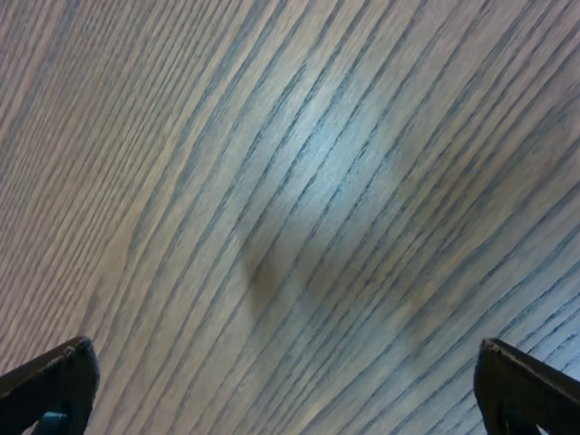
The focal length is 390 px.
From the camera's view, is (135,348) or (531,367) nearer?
(531,367)

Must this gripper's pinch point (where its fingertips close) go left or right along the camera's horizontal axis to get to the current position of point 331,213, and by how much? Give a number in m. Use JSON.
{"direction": "right", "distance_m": 0.019}

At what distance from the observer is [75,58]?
188 mm

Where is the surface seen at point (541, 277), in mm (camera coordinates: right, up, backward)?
(94, -22, -147)

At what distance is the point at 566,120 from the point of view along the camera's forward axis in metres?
0.138

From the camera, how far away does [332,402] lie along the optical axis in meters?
0.175

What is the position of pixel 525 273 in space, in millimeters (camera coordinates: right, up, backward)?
(89, -21, -148)

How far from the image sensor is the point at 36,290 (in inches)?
8.33

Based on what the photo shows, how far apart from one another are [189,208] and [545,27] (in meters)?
0.156

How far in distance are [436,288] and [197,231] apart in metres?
0.107

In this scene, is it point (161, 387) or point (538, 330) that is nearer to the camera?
point (538, 330)

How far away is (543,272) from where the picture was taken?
146 millimetres

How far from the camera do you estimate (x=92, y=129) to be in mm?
190

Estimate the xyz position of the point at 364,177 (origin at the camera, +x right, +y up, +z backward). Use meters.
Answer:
(0.030, 0.016, -0.159)

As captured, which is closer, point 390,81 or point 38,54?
point 390,81

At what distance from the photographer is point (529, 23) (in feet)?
0.452

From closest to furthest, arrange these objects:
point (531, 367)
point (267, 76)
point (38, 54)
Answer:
1. point (531, 367)
2. point (267, 76)
3. point (38, 54)

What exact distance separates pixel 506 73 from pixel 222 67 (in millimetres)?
112

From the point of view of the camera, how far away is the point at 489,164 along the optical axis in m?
0.147

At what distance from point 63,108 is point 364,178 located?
153 millimetres

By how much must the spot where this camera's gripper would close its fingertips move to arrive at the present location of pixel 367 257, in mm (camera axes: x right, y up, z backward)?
(34, 18, -68)

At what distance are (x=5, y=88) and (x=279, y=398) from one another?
0.688 ft

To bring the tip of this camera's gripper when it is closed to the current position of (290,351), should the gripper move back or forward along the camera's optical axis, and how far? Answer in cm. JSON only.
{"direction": "forward", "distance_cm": 8.2}

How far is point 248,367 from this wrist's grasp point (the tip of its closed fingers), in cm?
9.7

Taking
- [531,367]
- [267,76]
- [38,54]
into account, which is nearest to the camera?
[531,367]

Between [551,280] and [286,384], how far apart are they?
4.60 inches

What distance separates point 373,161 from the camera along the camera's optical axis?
157 mm
